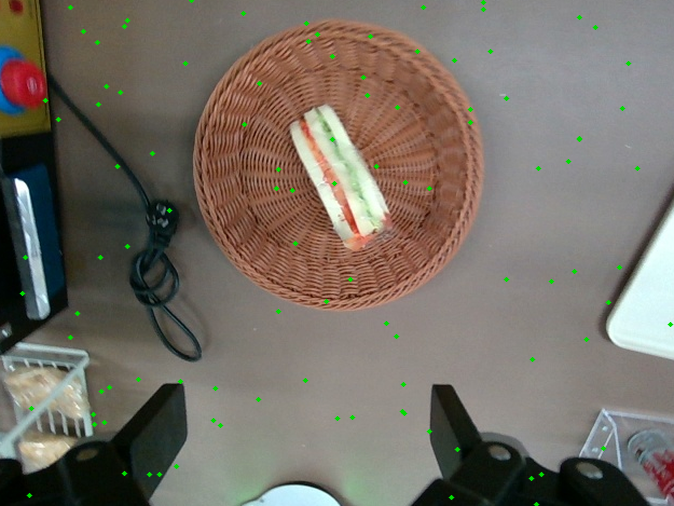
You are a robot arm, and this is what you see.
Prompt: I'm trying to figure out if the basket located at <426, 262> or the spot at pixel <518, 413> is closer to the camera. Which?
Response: Of the spot at pixel <518, 413> and the basket located at <426, 262>, the one nearer the lens is the basket located at <426, 262>.

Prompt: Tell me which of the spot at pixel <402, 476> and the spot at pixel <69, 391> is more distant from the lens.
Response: Out of the spot at pixel <402, 476> and the spot at pixel <69, 391>, the one further from the camera is the spot at pixel <402, 476>.

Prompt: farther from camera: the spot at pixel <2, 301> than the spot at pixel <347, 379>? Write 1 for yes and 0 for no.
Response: 0

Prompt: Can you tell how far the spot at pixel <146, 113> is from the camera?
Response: The range from the camera to the spot at pixel <146, 113> is 46.2 cm.

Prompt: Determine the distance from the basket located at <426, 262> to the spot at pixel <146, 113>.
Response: Going straight from the basket located at <426, 262> to the spot at pixel <146, 113> covers 34.8 cm.

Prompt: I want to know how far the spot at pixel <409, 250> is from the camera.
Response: Measured from the camera, the spot at pixel <409, 250> is 47.9 cm away.

